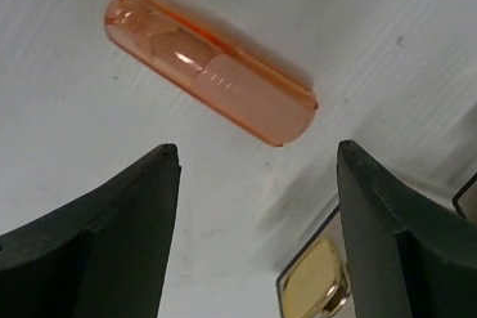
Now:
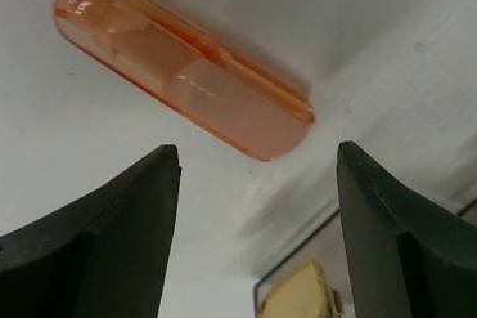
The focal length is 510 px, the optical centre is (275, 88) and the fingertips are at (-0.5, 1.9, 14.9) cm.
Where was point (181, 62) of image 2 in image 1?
[206, 58]
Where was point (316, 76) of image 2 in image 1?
[317, 69]
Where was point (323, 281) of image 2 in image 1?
[336, 251]
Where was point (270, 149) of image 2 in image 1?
[283, 136]
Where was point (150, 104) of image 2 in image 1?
[180, 97]
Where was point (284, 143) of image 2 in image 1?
[295, 128]
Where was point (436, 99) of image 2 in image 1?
[422, 87]
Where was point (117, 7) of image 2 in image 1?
[154, 14]
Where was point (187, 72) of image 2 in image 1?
[210, 67]
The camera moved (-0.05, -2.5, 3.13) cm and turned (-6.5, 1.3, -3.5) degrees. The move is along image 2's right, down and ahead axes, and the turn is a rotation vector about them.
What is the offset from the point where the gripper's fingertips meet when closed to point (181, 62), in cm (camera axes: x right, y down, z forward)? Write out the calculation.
In image 1: (206, 58)
Lens distortion: small
With the camera's turn undone = (206, 58) rotated by (6.5, -1.3, 3.5) degrees = (197, -5)
Disparity in y = -5 − 62 = -67 px
Pixels from centre = -5 − 88 = -93 px
Depth = (focal length × move down − pixels from centre × move ahead) / disparity = (510 × (-2.5) − (-93) × 3.13) / (-67) = (-1275 − (-291.09)) / (-67) = -983.91 / (-67) = 14.7 cm
Right of the camera = (x − centre x) × depth / focal length = (181 − 275) × 14.7 / 510 = -2.7 cm
Down from the camera = (y − centre y) × depth / focal length = (62 − 88) × 14.7 / 510 = -0.7 cm
Offset = (right, down, depth) − fingertips = (-2.7, -0.7, 14.7) − (-0.5, 1.9, 14.9) = (-2.2, -2.6, -0.2) cm
Would the fingertips close on that exact spot? no
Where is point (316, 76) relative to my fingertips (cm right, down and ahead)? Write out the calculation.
In image 1: (317, 69)
Lens distortion: small
With the camera's turn undone = (317, 69) rotated by (6.5, -1.3, 3.5) degrees = (309, 13)
Disparity in y = 13 − 76 = -63 px
Pixels from centre = 13 − 88 = -75 px
Depth = (focal length × move down − pixels from centre × move ahead) / disparity = (510 × (-2.5) − (-75) × 3.13) / (-63) = (-1275 − (-234.75)) / (-63) = -1040.25 / (-63) = 16.5 cm
Right of the camera = (x − centre x) × depth / focal length = (316 − 275) × 16.5 / 510 = 1.3 cm
Down from the camera = (y − centre y) × depth / focal length = (76 − 88) × 16.5 / 510 = -0.4 cm
Offset = (right, down, depth) − fingertips = (1.3, -0.4, 16.5) − (-0.5, 1.9, 14.9) = (1.8, -2.3, 1.6) cm
Would the fingertips close on that exact spot? no
